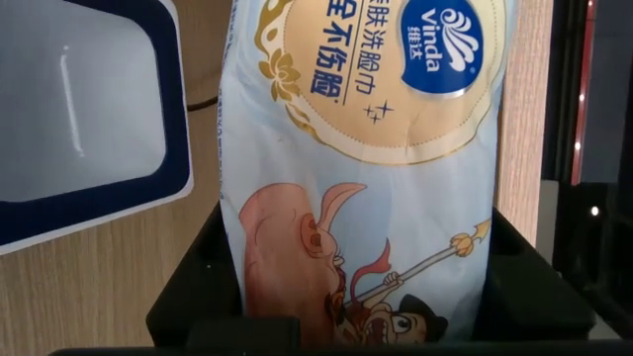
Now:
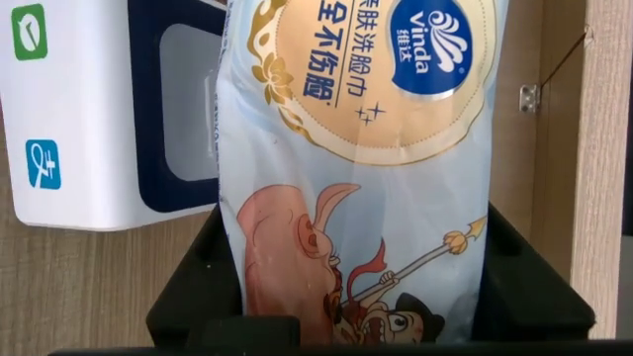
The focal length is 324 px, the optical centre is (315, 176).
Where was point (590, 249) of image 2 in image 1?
[513, 208]
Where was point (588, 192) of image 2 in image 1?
[512, 152]
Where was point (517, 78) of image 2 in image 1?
hidden
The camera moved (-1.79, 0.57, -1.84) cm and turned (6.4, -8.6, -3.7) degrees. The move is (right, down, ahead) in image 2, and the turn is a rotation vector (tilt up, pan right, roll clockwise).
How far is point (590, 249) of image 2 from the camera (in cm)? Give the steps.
In image 1: (513, 208)
Lens distortion: small
With the camera's turn undone = (513, 208) rotated by (-6.4, 8.6, 3.7) degrees = (588, 267)
Parallax in y = 267 − 249 = 18 px
Pixels from centre = 267 − 176 = 91 px
Depth = (focal length × move down − pixels from centre × move ahead) ÷ parallax = (324 × 0.57 − 91 × (-1.84)) ÷ 18 = (184.68 − (-167.44)) ÷ 18 = 352.12 ÷ 18 = 19.6 cm
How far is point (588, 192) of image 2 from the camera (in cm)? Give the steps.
In image 1: (512, 152)
Lens distortion: small
With the camera's turn undone = (512, 152) rotated by (-6.4, 8.6, 3.7) degrees = (586, 204)
Parallax in y = 204 − 192 = 12 px
Pixels from centre = 204 − 176 = 28 px
Depth = (focal length × move down − pixels from centre × move ahead) ÷ parallax = (324 × 0.57 − 28 × (-1.84)) ÷ 12 = (184.68 − (-51.52)) ÷ 12 = 236.2 ÷ 12 = 19.7 cm
